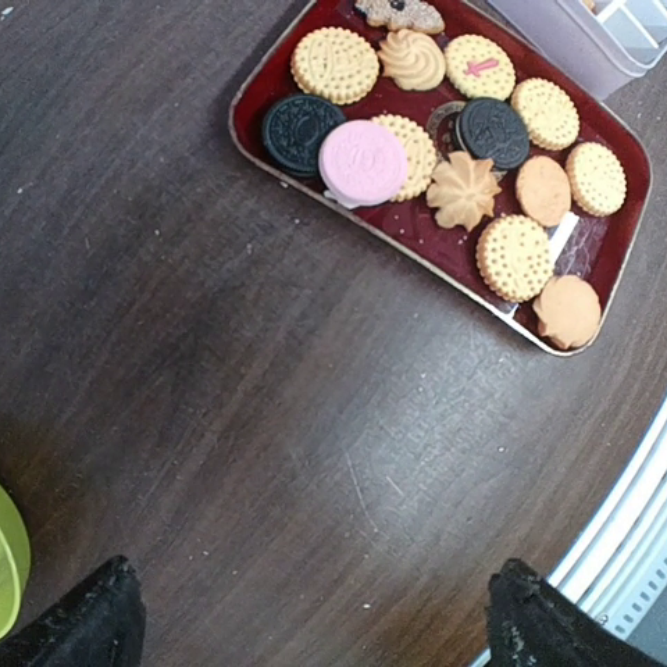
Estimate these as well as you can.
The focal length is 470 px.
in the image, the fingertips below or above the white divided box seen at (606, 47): below
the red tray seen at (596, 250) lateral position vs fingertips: 7 in to the right
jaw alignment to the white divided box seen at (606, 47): 7 in to the right, 7 in up
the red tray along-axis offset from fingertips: 8 in
